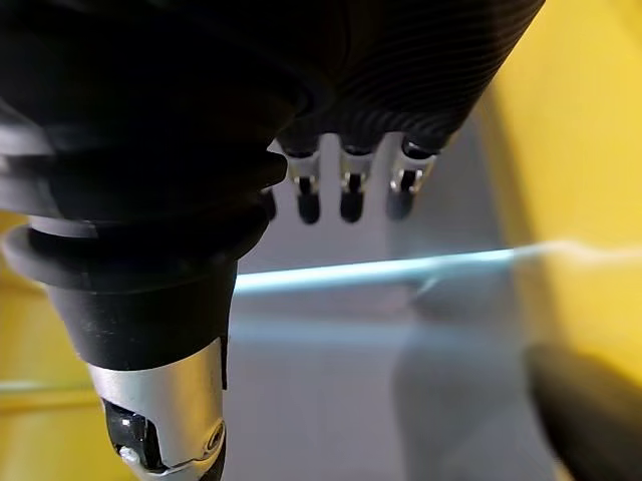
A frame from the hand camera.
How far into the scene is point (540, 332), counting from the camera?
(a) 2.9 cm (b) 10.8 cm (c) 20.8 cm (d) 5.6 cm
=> c
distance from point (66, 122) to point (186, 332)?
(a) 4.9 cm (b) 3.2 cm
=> a
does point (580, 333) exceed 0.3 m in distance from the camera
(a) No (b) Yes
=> a
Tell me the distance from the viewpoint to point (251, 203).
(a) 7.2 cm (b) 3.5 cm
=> a
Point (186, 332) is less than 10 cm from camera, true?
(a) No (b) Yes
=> b
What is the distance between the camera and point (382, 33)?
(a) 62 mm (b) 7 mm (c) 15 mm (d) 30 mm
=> a
